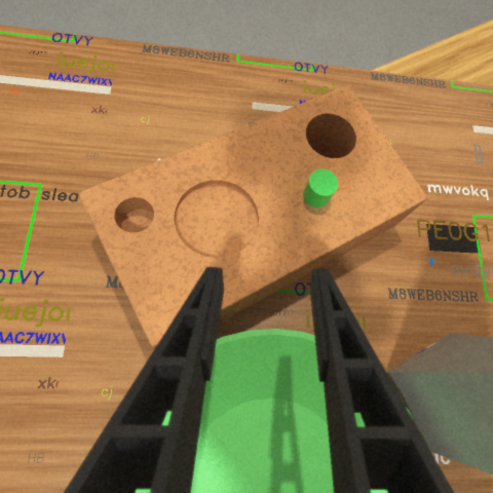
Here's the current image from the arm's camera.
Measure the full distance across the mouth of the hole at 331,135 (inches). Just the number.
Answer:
1.1
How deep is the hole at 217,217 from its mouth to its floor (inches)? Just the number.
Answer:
0.2
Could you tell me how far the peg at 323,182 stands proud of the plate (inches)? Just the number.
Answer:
0.6
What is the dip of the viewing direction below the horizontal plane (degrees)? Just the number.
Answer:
72
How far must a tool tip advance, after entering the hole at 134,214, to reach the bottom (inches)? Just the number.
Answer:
0.6
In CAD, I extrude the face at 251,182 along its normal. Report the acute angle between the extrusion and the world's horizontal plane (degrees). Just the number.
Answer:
90
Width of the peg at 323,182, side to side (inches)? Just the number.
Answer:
0.6
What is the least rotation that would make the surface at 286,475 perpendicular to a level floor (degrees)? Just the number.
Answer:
90
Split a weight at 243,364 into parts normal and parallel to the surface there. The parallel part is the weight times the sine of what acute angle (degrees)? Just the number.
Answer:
35
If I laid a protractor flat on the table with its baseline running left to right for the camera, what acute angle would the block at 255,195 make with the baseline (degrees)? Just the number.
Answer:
29
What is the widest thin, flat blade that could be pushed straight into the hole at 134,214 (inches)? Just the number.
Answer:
0.7
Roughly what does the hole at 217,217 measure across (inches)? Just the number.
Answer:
1.6
